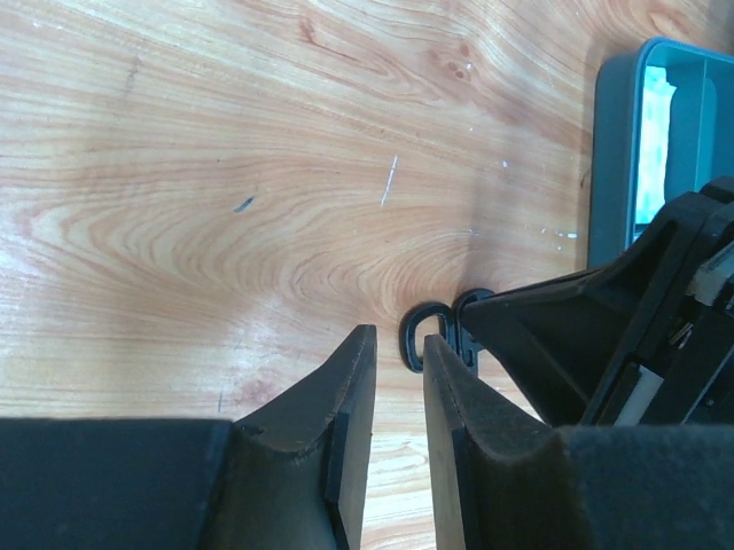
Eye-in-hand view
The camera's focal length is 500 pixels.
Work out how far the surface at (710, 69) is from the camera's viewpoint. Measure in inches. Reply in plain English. The surface at (710, 69) appears at a camera distance of 11.9 in.
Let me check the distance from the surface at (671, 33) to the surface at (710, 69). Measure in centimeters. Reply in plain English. Going straight from the surface at (671, 33) to the surface at (710, 69) covers 3.4 cm.
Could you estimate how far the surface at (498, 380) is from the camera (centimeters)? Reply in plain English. Relative to the camera, the surface at (498, 380) sits at a depth of 27.1 cm.
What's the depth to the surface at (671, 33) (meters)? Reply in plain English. From the lens, the surface at (671, 33) is about 0.309 m away.
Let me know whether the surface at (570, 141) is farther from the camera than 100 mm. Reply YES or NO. YES.
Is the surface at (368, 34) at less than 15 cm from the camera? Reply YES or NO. NO.
